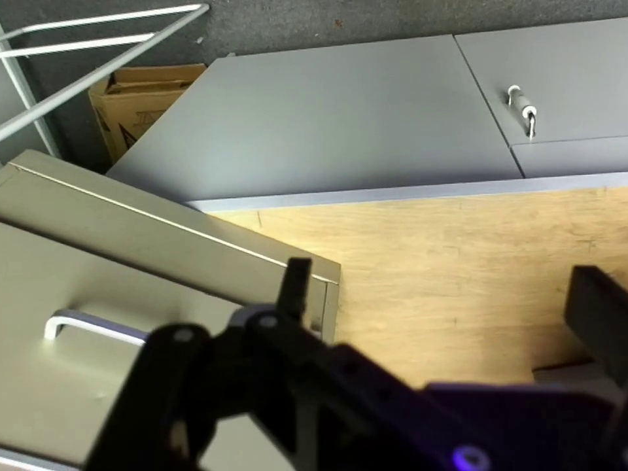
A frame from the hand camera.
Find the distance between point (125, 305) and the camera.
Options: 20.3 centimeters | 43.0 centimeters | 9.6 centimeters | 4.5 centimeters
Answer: 43.0 centimeters
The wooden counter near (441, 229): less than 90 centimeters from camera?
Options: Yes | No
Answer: Yes
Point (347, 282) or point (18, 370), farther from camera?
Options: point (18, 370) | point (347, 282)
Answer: point (347, 282)
